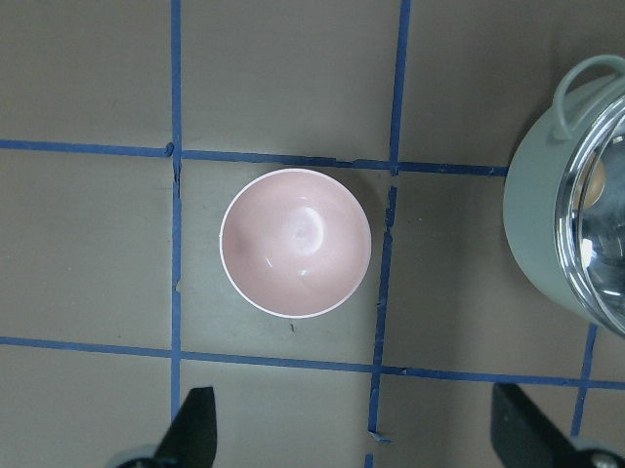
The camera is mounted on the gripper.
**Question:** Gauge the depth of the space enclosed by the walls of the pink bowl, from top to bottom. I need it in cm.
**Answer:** 6 cm

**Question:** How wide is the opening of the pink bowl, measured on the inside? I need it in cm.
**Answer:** 14 cm

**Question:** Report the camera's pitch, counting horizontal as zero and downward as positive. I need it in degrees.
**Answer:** 80°

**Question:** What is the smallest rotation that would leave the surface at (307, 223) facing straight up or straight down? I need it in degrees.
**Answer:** 1°

